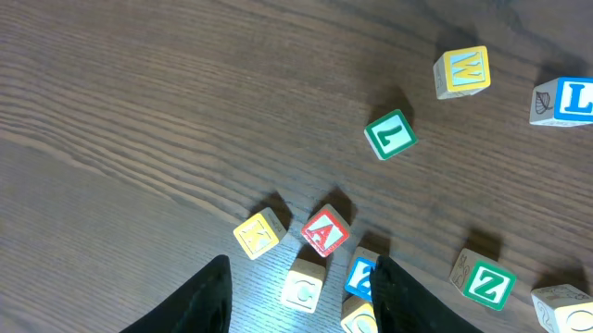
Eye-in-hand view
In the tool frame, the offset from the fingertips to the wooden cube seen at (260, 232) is 3.1 centimetres left, 8.7 centimetres down and 12.9 centimetres forward.
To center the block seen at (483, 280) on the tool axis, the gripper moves 13.7 centimetres right and 10.1 centimetres down.
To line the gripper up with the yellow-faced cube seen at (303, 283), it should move 0.4 centimetres right and 12.0 centimetres down.
